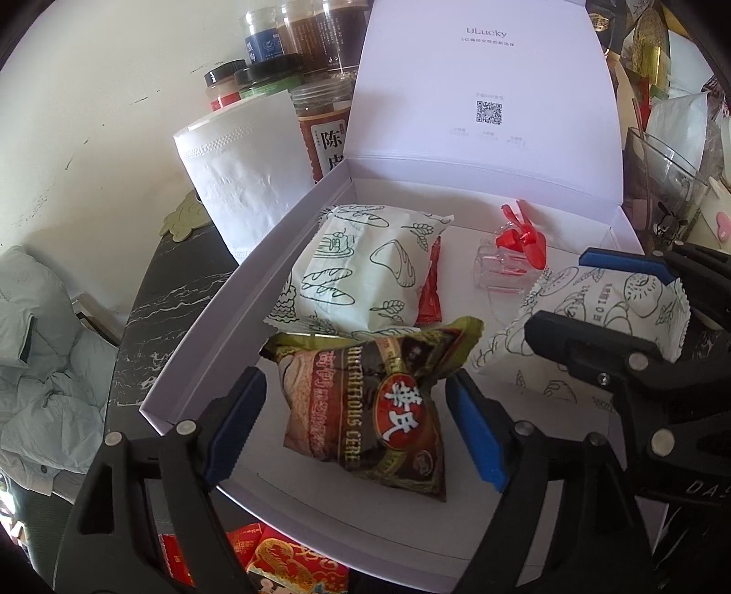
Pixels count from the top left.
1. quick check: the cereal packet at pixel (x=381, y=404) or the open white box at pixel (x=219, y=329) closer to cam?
The cereal packet
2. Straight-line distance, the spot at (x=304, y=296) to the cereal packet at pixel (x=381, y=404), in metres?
Approximately 0.069 metres
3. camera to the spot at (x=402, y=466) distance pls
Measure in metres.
Approximately 0.087 metres
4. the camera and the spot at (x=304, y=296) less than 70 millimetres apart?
No
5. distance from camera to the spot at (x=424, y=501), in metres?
Approximately 0.099 metres
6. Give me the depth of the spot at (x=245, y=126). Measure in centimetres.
Approximately 14.0 centimetres
